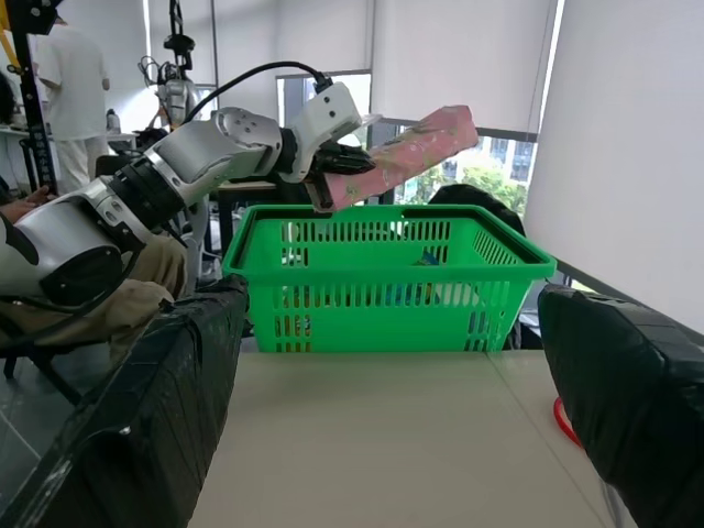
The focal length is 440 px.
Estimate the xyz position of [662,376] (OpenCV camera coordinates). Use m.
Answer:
(0.045, 0.016, 0.061)

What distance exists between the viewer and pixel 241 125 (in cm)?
36.9

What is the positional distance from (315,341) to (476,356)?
0.210 meters

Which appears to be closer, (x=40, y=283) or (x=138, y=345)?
(x=138, y=345)

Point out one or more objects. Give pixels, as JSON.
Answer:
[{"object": "bright green slotted plastic basket", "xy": [387, 276]}]

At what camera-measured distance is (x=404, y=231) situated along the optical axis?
752mm

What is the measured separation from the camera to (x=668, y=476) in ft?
0.203

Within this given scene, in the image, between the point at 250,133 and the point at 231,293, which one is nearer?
the point at 231,293

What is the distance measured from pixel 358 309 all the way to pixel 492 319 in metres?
0.172

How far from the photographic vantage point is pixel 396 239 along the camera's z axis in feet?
2.482

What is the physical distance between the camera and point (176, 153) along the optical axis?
0.346 m

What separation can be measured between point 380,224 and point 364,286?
0.891 ft

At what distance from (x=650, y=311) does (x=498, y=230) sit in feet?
1.859

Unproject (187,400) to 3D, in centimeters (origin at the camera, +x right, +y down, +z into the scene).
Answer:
(-2.4, 2.0, 6.5)

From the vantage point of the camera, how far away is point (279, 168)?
41.5cm

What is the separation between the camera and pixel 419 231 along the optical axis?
753 mm

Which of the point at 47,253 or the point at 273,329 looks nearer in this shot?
the point at 47,253

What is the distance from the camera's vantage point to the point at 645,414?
6.4 cm
